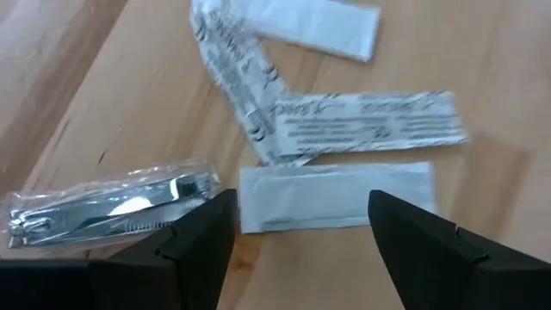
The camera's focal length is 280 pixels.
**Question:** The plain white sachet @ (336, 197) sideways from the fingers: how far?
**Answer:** Right by 0.017 m.

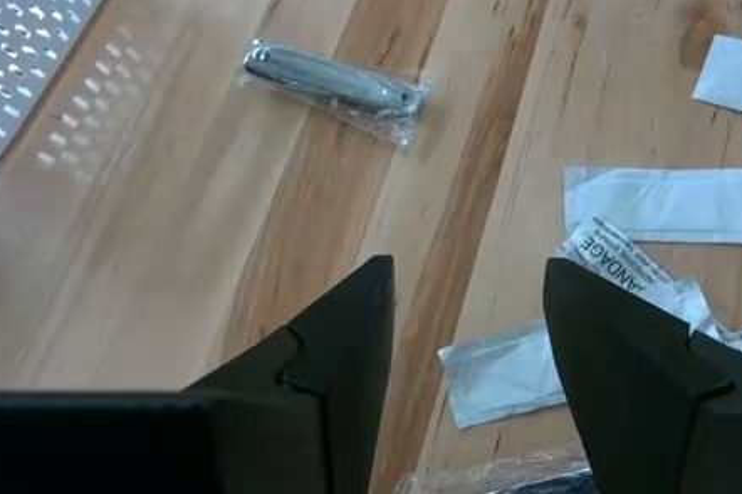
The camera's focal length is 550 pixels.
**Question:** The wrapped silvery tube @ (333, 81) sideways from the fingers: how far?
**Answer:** Left by 0.048 m.

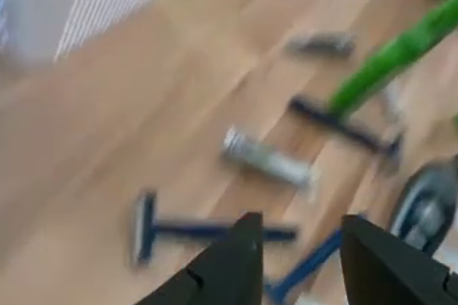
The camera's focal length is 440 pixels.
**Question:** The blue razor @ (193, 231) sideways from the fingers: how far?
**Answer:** Left by 0.054 m.

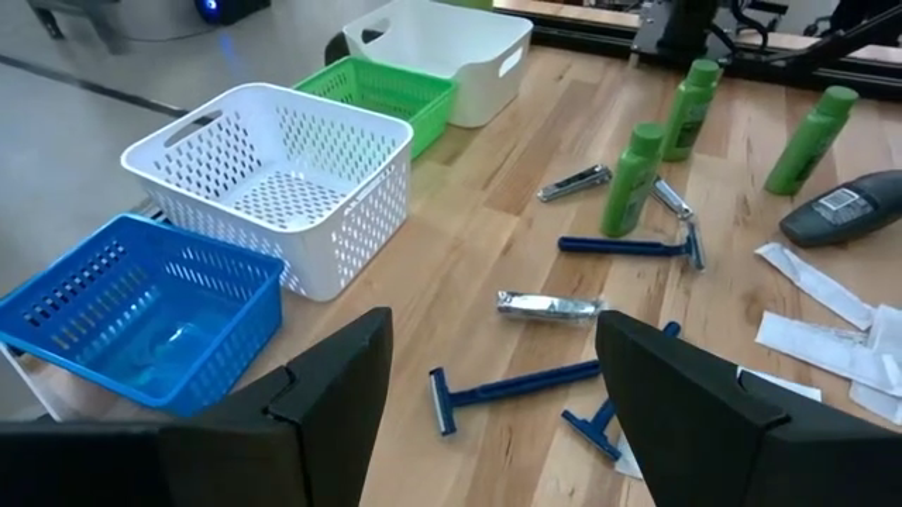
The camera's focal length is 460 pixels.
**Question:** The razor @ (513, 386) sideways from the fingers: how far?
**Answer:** Right by 0.028 m.

